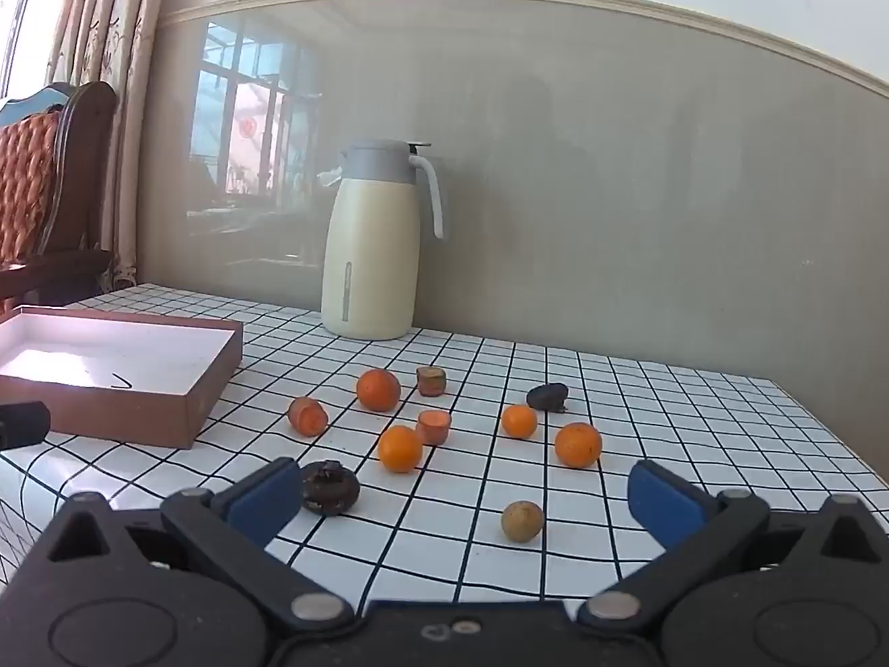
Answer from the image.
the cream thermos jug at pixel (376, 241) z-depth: 63.5 centimeters
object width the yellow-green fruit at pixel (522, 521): 2.7 centimeters
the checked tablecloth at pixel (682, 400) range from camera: 58.9 centimeters
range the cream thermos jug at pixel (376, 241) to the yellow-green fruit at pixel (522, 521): 44.6 centimeters
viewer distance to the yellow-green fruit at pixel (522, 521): 29.0 centimeters
